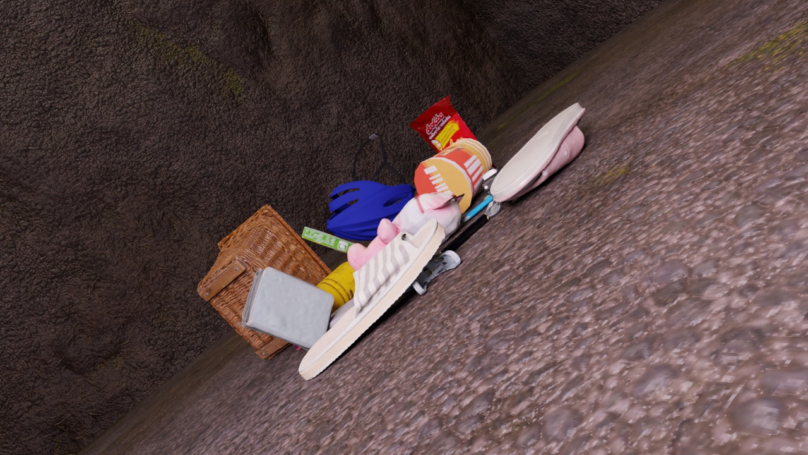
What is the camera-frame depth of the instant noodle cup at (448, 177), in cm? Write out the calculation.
Edges: (417, 193), (487, 149)
Actual size parallel to the image plane ≈ 16.4 cm
Apparent size = √((487 - 417)² + (193 - 149)²) = 83 px
Focal length ≈ 580 px
Depth = focal length × actual size / apparent size = 580 × 16.4 / 83 = 114.6 cm
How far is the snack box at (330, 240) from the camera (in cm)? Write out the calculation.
Edges: (302, 230), (349, 247)
Actual size parallel to the image plane ≈ 10.7 cm
Apparent size = √((349 - 302)² + (247 - 230)²) = 50 px
Depth = focal length × actual size / apparent size = 580 × 10.7 / 50 = 124.1 cm
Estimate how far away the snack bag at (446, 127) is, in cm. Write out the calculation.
Edges: (446, 95), (475, 140)
Actual size parallel to the image plane ≈ 12.1 cm
Apparent size = √((475 - 446)² + (140 - 95)²) = 54 px
Depth = focal length × actual size / apparent size = 580 × 12.1 / 54 = 130.0 cm
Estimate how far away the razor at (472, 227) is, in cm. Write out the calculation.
Edges: (442, 252), (499, 202)
Actual size parallel to the image plane ≈ 11.3 cm
Apparent size = √((499 - 442)² + (252 - 202)²) = 76 px
Depth = focal length × actual size / apparent size = 580 × 11.3 / 76 = 86.2 cm
